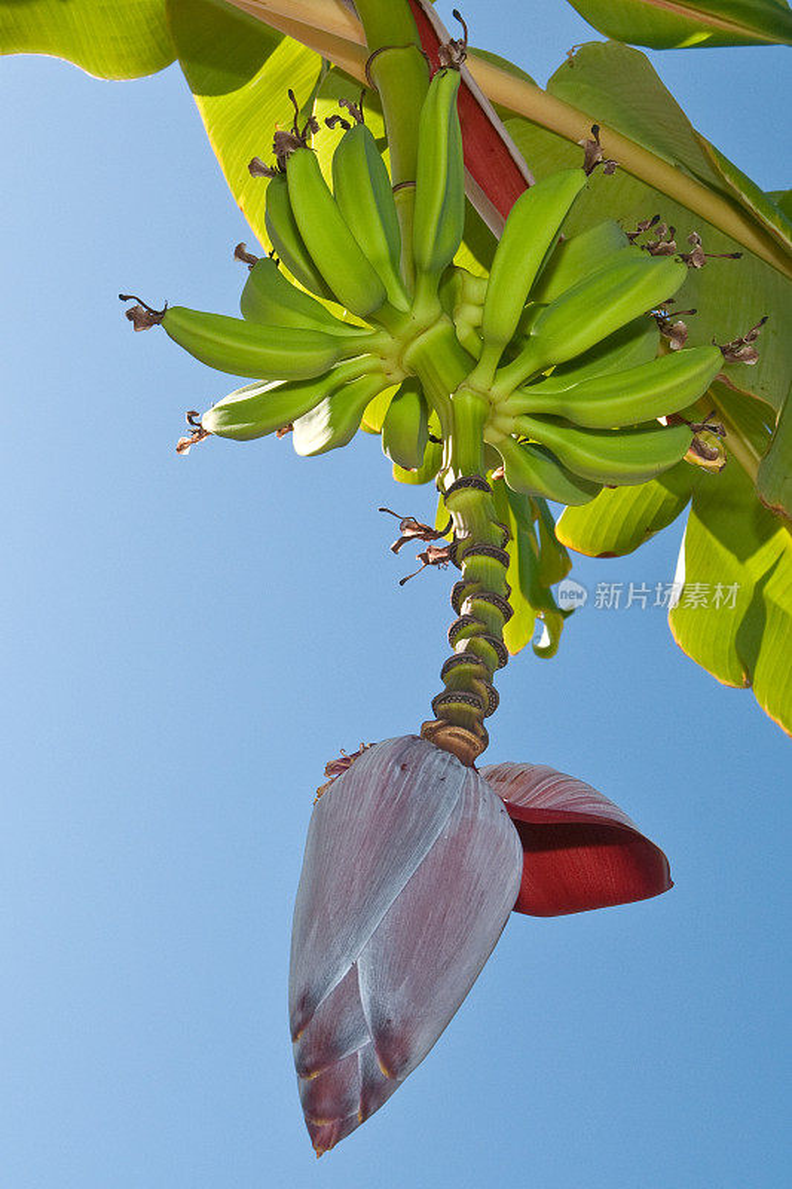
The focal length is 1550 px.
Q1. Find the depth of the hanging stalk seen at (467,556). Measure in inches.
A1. I'd estimate 35.0 inches.

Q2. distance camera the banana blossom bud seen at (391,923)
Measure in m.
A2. The camera is 0.764 meters from the banana blossom bud seen at (391,923).

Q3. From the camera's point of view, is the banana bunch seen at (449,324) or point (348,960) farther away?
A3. That would be the banana bunch seen at (449,324).

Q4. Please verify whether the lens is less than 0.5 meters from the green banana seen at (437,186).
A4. no

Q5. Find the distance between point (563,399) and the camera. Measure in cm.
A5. 95.8 centimeters, roughly.

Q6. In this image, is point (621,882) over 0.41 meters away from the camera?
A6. yes

